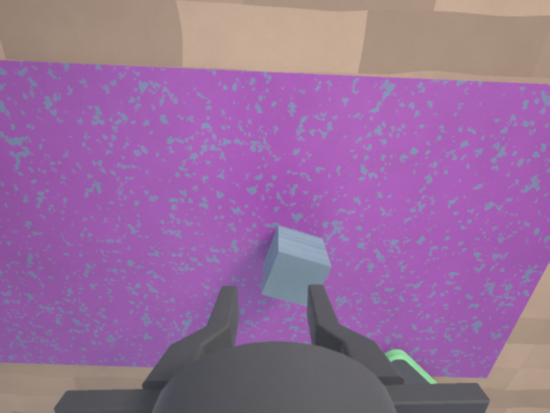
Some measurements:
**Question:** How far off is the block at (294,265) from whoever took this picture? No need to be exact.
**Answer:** The block at (294,265) sits about 140mm away.

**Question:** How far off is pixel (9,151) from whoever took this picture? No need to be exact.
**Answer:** Pixel (9,151) sits about 147mm away.

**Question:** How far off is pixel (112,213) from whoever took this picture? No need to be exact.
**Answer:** Pixel (112,213) sits about 162mm away.

